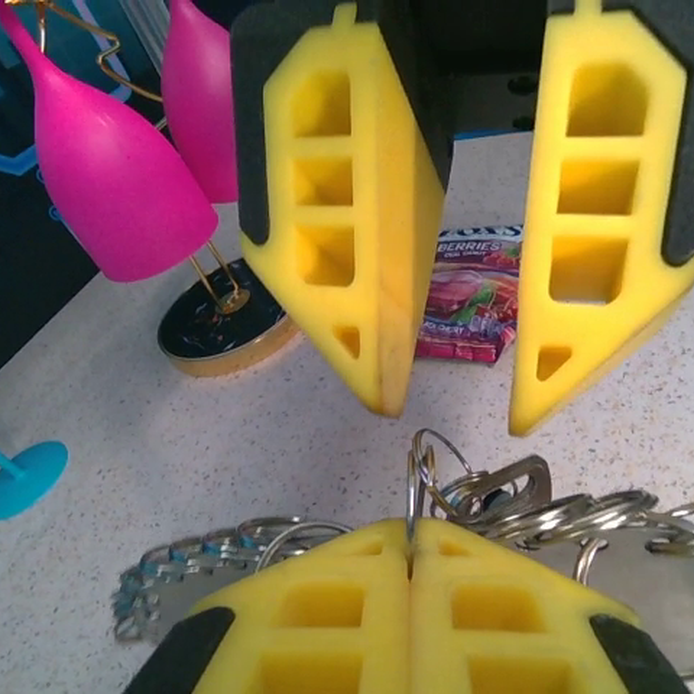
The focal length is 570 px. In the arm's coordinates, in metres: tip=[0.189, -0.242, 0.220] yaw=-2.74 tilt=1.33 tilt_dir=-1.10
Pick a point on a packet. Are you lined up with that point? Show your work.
Packet: pixel (469, 321)
Where the gripper would land if it went straight down: below the picture
Offset right in the picture ≈ -0.008 m
Offset up in the picture ≈ 0.273 m
Picture right, in the arm's axes = (cos(yaw), sin(yaw)) = (cos(-2.74), sin(-2.74)) = (-0.920, -0.391)
Picture up, in the arm's axes = (-sin(yaw), cos(yaw)) = (0.391, -0.920)
Move = offset right · picture right + offset up · picture up = -0.008 · (-0.920, -0.391) + 0.273 · (0.391, -0.920) = (0.114, -0.248) m
Target = tip + move = (0.189, -0.242) + (0.114, -0.248) = (0.303, -0.490) m
Distance to move = √(0.114² + (-0.248)²) = 0.273 m
Lined up (within 0.02 m)? 0.273 ≥ 0.02, so no
